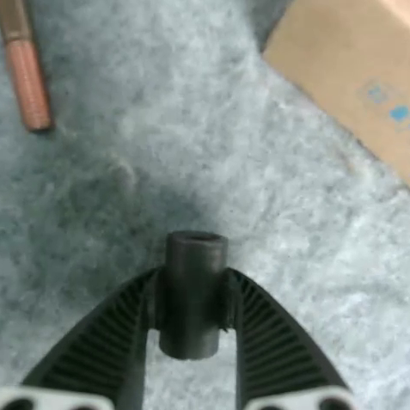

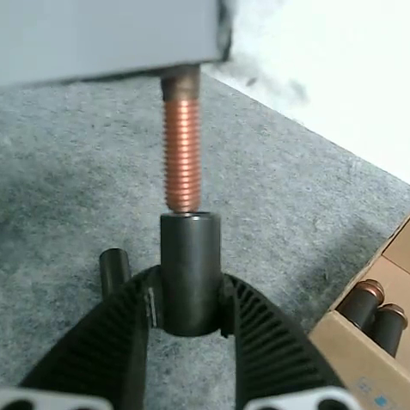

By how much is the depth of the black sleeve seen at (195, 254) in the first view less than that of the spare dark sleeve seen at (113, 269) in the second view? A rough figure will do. 12 cm
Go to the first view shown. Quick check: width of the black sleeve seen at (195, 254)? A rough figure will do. 2 cm
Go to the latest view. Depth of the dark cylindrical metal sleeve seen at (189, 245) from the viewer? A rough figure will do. 11 cm
